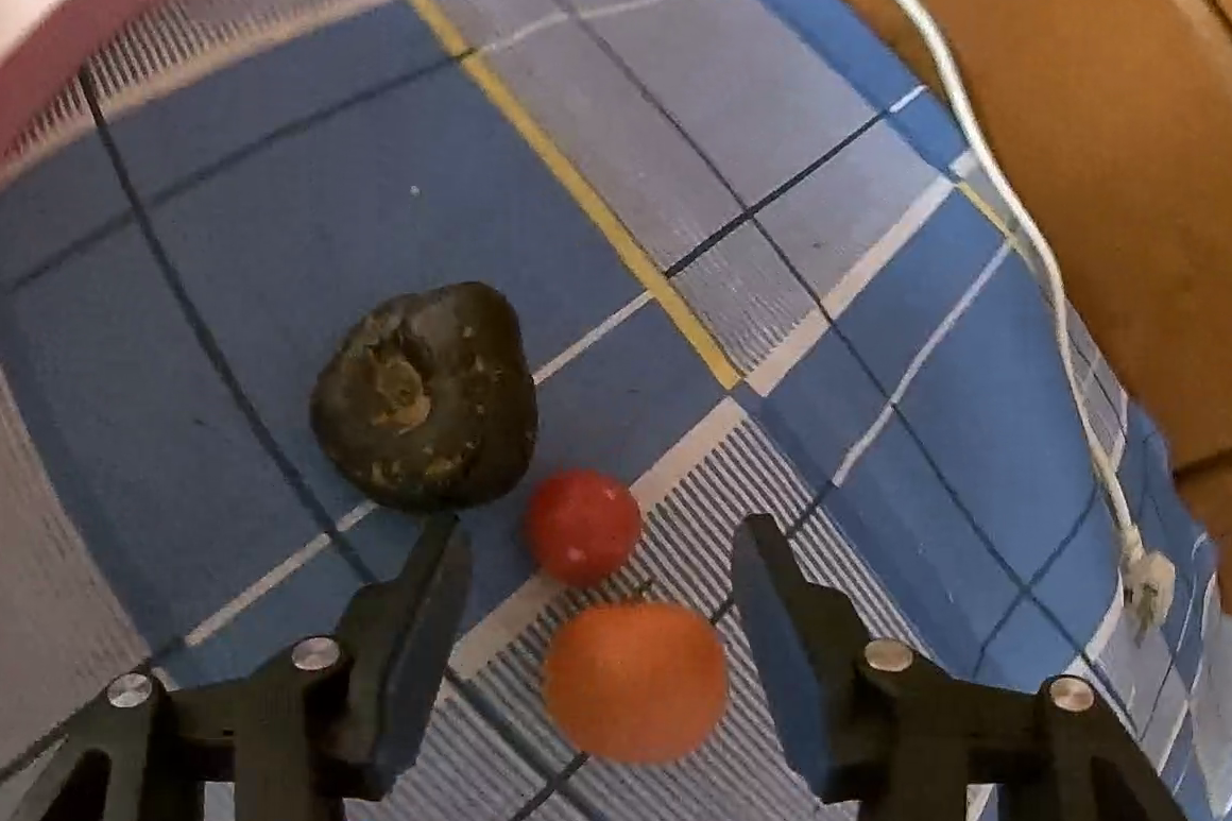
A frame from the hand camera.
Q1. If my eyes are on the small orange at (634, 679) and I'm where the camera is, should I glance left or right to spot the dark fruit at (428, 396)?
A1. Left.

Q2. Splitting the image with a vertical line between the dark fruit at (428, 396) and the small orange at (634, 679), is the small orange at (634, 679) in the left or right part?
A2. Right.

